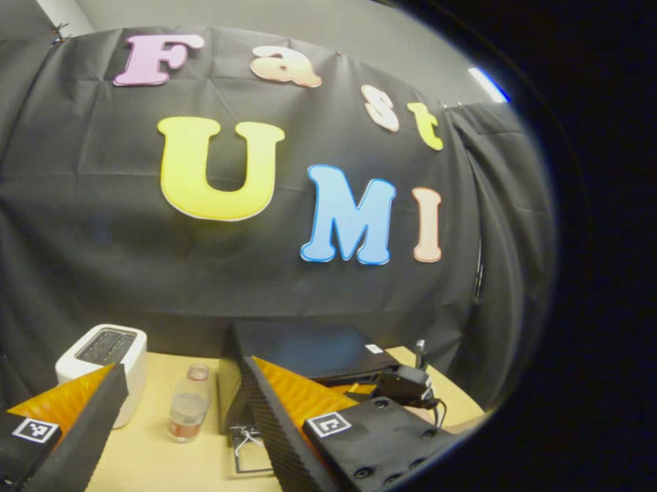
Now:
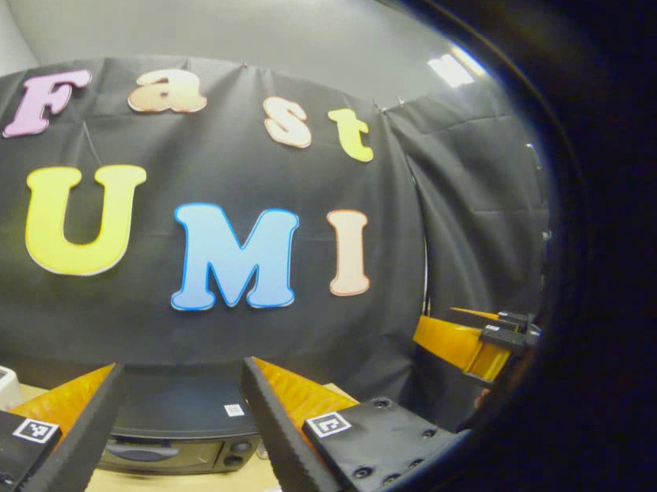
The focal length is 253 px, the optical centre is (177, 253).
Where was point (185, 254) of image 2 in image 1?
[315, 208]
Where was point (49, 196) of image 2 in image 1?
[186, 143]
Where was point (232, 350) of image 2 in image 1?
[342, 303]
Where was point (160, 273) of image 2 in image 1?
[290, 225]
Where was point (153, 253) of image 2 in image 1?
[286, 206]
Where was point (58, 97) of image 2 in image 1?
[173, 55]
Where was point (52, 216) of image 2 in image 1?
[192, 162]
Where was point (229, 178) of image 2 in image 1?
[344, 148]
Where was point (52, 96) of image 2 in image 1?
[166, 53]
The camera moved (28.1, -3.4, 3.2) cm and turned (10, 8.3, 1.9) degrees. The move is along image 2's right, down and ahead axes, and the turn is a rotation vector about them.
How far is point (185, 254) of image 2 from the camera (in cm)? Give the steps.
Same point in image 1: (315, 208)
Lens distortion: too large to triangulate
Depth by eye ~ 68.9 cm
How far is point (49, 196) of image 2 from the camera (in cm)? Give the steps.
Same point in image 1: (186, 143)
Lens distortion: too large to triangulate
Depth by eye ~ 63.9 cm
